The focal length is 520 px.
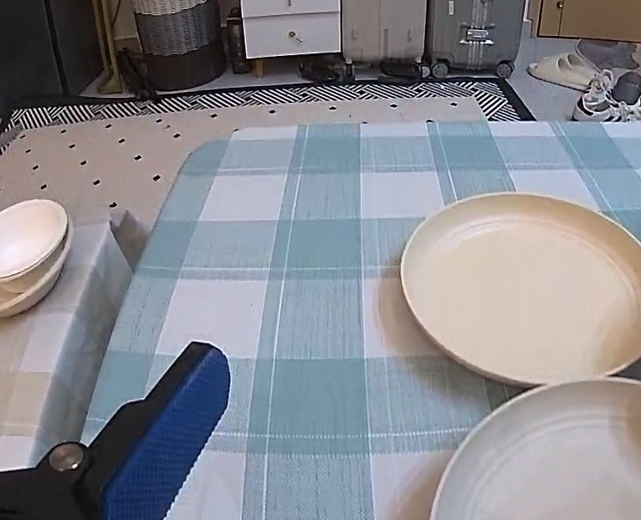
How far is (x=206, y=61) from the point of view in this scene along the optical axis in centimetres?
216.6

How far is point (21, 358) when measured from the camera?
0.560 metres

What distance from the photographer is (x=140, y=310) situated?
0.469 meters

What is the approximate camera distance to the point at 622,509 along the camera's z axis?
269mm

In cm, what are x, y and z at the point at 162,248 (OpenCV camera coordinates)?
(-17.0, -0.9, 53.4)

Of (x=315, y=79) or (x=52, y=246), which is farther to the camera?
(x=315, y=79)

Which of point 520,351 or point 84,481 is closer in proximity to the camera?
point 84,481

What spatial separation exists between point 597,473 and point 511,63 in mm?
2120

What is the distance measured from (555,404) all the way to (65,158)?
1.971 m

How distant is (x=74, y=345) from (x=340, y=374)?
385mm

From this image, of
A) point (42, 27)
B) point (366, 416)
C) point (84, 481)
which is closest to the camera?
point (84, 481)

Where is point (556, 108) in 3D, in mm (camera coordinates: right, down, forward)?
(942, -614, 1859)

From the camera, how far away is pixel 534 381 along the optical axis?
0.341m

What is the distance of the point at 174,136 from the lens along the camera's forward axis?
1.867 m

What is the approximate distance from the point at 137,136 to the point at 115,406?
1.704 m

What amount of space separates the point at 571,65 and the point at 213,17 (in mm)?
1678

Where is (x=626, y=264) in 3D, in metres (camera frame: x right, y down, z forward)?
(0.289, 0.010, 0.430)

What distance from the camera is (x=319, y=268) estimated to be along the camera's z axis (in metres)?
0.496

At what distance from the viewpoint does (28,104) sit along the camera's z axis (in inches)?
84.65

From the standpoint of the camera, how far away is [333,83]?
2119 mm

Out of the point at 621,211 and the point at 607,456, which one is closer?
the point at 607,456

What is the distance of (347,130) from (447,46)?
1577 mm

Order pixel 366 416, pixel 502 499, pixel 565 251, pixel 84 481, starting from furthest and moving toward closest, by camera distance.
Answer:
pixel 565 251 > pixel 366 416 > pixel 502 499 > pixel 84 481
